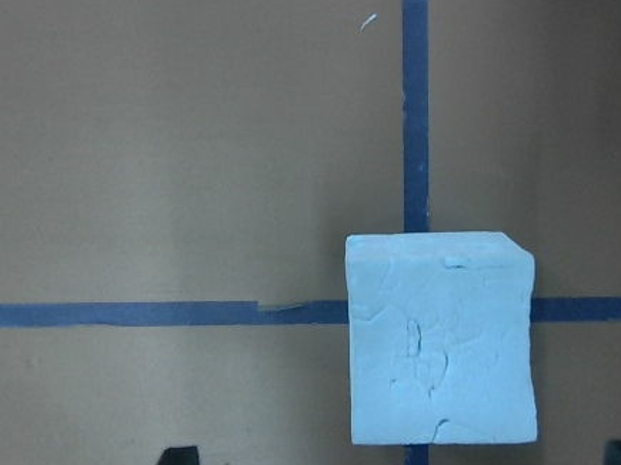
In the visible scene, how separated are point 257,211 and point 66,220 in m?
0.078

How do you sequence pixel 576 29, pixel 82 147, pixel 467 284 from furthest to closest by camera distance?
pixel 82 147 > pixel 576 29 > pixel 467 284

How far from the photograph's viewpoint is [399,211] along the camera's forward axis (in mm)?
261

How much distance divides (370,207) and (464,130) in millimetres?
48

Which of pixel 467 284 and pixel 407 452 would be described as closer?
pixel 467 284

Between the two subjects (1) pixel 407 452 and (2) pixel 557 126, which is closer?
(2) pixel 557 126

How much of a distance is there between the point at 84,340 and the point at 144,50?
12.0 cm

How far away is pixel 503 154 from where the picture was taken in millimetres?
254

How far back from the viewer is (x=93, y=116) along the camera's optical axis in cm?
26.7

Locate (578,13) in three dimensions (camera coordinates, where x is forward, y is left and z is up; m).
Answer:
(0.245, -0.102, 0.083)

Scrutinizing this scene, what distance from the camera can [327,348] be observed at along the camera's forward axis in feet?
0.889

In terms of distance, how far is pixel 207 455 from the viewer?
281 millimetres

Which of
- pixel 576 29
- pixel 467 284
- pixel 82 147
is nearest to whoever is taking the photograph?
pixel 467 284

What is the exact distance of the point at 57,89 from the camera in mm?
266

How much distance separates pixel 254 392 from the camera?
276 mm

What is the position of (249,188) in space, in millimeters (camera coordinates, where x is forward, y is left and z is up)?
(265, 24, 17)

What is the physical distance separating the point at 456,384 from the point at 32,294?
177 millimetres

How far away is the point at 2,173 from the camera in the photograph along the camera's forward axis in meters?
0.273

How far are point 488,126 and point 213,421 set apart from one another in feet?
0.539

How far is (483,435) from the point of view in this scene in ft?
0.679

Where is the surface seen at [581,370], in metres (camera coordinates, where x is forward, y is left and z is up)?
(0.262, -0.109, -0.056)

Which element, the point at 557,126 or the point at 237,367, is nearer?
the point at 557,126

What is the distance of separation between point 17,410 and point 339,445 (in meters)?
0.135
